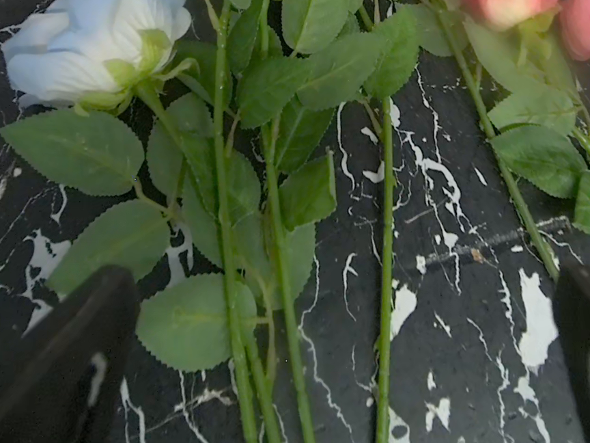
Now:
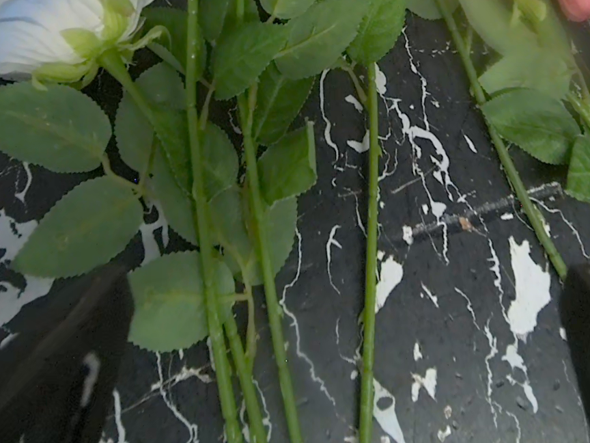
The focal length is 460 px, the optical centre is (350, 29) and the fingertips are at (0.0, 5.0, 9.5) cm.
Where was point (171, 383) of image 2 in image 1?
[193, 404]
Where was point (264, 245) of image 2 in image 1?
[284, 271]
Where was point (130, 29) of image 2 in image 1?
[163, 61]
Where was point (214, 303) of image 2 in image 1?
[237, 325]
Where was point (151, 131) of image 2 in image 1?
[181, 157]
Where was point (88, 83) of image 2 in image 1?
[123, 110]
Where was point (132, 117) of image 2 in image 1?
[163, 144]
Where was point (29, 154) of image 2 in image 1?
[65, 176]
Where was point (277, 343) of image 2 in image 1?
[296, 368]
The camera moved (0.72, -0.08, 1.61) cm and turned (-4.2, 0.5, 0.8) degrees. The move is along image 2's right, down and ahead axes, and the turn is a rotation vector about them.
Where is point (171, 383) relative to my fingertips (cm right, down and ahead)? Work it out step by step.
In image 1: (193, 404)
Lens distortion: small
Without the rotation = (193, 404) rotated by (4.2, -0.5, -0.8) degrees = (202, 354)
Shift in x = 202 − 171 = 31 px
Pixels from centre = 202 − 350 = -148 px
Depth = (focal length × move right − pixels from centre × move ahead) ÷ shift = (460 × 0.72 − (-148) × 1.61) ÷ 31 = (331.2 − (-238.28)) ÷ 31 = 569.48 ÷ 31 = 18.4 cm
Right of the camera ≈ -7.2 cm
Down from the camera ≈ 13.3 cm
Offset = (right, down, depth) − fingertips = (-7.2, 13.3, 18.4) − (0.0, 5.0, 9.5) = (-7.2, 8.3, 8.9) cm
Would the fingertips close on that exact spot? no
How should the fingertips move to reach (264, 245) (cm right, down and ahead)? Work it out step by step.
In image 1: (284, 271)
Lens distortion: small
Without the rotation = (284, 271) rotated by (4.2, -0.5, -0.8) degrees = (285, 231)
Shift in x = 285 − 264 = 21 px
Pixels from centre = 285 − 350 = -65 px
Depth = (focal length × move right − pixels from centre × move ahead) ÷ shift = (460 × 0.72 − (-65) × 1.61) ÷ 21 = (331.2 − (-104.65)) ÷ 21 = 435.85 ÷ 21 = 20.8 cm
Right of the camera ≈ -3.9 cm
Down from the camera ≈ 9.1 cm
Offset = (right, down, depth) − fingertips = (-3.9, 9.1, 20.8) − (0.0, 5.0, 9.5) = (-3.9, 4.1, 11.3) cm
Would the fingertips close on that exact spot? no
